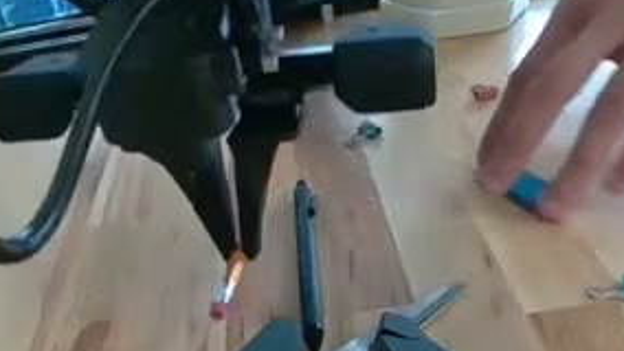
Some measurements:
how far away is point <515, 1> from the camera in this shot 654 mm
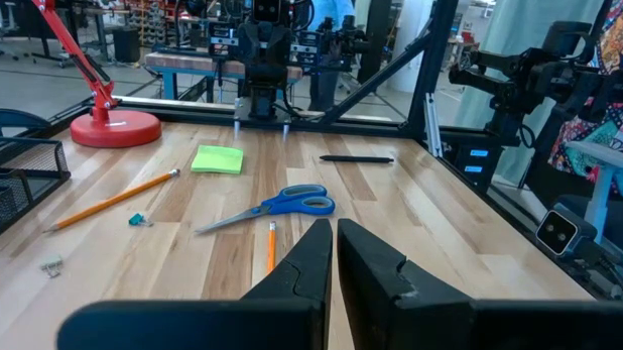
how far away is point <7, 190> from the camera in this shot 339 mm
